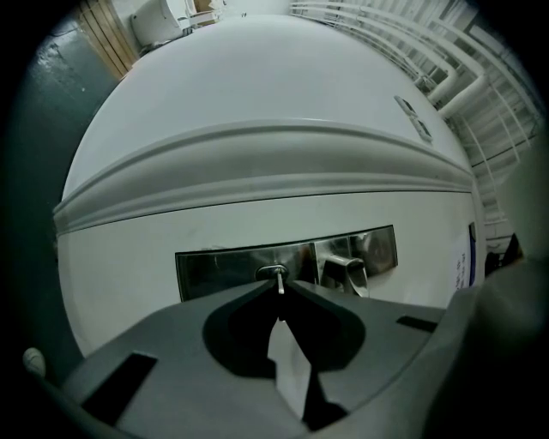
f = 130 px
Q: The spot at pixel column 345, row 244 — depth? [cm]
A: around 15.7 centimeters
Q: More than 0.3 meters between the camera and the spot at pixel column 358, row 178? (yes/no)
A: no
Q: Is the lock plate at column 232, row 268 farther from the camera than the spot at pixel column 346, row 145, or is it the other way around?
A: the spot at pixel column 346, row 145
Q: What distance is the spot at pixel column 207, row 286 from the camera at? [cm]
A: around 13.9 centimeters
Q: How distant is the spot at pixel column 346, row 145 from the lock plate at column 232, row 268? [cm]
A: around 23.6 centimeters
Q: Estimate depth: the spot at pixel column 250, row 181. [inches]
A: around 6.7 inches
